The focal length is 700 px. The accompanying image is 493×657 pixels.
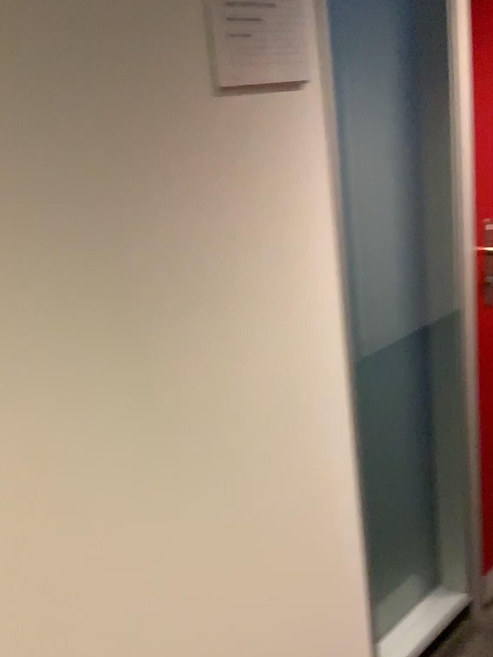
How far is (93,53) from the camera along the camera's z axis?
0.95 m

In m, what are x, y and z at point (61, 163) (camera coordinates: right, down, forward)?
(-0.25, -0.22, 0.94)

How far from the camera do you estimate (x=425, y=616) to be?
1.90 metres

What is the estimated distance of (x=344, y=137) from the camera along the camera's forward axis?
4.87 ft

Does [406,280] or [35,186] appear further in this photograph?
[406,280]

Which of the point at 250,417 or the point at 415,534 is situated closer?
the point at 250,417

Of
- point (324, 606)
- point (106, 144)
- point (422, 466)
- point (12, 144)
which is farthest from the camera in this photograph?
point (422, 466)

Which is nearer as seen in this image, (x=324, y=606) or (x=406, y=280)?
(x=324, y=606)

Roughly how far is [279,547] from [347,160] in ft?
2.69

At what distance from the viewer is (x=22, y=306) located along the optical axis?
0.92m

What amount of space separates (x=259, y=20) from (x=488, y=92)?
84 cm

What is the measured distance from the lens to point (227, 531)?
124cm

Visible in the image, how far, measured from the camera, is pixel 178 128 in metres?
1.07

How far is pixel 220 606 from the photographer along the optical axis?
49.2 inches

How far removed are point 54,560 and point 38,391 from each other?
251 mm

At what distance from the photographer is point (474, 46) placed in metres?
1.67

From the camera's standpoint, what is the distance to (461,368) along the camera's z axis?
5.92 feet

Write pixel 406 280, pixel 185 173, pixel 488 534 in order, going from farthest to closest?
pixel 488 534
pixel 406 280
pixel 185 173

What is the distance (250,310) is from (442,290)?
0.72 metres

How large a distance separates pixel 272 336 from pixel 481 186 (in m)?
0.86

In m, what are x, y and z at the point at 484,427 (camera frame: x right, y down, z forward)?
(0.69, 0.29, 2.00)

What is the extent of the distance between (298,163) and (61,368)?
0.59 m

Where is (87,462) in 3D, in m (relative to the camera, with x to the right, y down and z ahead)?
(-0.23, 0.20, 1.01)
